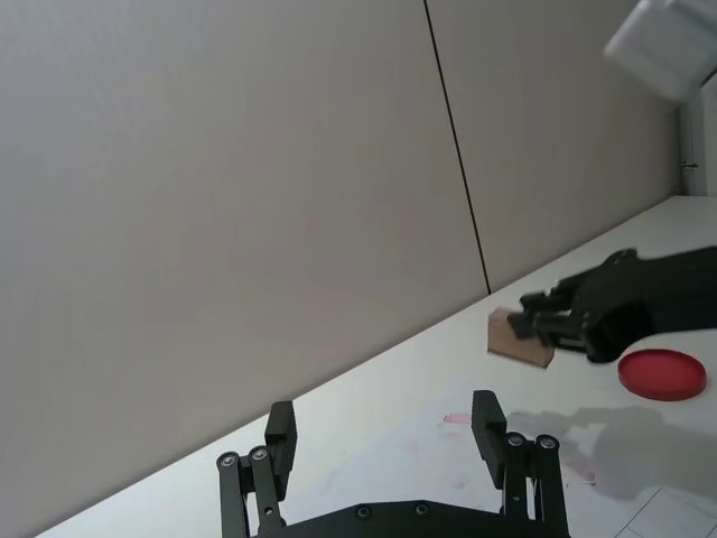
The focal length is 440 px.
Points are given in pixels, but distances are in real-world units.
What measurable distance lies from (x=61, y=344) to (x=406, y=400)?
34.1 cm

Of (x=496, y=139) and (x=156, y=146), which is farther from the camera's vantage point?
(x=496, y=139)

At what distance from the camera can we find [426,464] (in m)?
0.367

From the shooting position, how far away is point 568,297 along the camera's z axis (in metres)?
0.300

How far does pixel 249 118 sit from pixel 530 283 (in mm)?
449

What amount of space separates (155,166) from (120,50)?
0.105m

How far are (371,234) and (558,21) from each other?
16.52 inches

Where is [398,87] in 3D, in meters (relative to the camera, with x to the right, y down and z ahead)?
(0.049, -0.221, 0.530)

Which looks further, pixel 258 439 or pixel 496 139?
pixel 496 139

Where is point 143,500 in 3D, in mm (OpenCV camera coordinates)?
(-214, 230, 438)

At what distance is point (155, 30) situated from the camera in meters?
0.409

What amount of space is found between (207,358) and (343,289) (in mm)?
176

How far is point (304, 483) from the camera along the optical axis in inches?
14.87

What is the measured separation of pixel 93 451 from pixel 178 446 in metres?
0.083

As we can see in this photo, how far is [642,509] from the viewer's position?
0.985 feet

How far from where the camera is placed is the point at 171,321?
18.20 inches

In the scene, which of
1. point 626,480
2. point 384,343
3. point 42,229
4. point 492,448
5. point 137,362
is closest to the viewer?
point 492,448

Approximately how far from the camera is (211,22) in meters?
0.429

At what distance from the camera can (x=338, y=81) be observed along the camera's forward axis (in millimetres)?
496

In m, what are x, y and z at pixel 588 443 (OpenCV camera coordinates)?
(0.188, 0.140, 0.356)

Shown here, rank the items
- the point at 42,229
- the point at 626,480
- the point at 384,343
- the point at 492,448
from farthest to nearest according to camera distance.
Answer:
the point at 384,343, the point at 42,229, the point at 626,480, the point at 492,448

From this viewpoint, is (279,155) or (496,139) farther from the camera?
(496,139)

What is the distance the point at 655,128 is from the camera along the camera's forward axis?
767 mm
